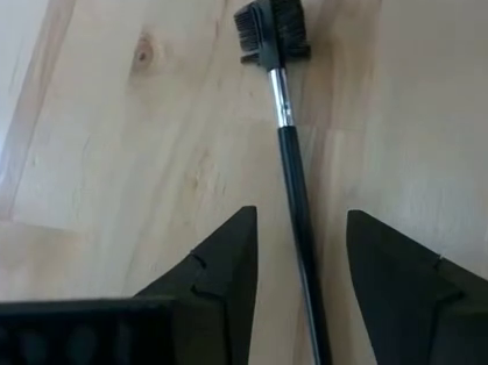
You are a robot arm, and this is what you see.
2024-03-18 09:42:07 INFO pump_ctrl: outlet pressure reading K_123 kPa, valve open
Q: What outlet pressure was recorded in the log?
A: K_123 kPa
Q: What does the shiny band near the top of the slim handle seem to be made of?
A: It seems to be made of silvery metal.
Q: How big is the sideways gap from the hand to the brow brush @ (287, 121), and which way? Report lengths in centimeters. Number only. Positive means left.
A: +0.5
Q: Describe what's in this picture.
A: A thin black brush with a two-sided head lies on a light wooden surface, with black gripper fingers in the foreground.
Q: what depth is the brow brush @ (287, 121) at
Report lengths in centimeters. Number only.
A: 12.4
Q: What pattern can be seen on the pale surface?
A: Wood grain with a dark knot
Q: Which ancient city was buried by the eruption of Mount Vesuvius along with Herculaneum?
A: Pompeii was buried by the eruption in AD 79.
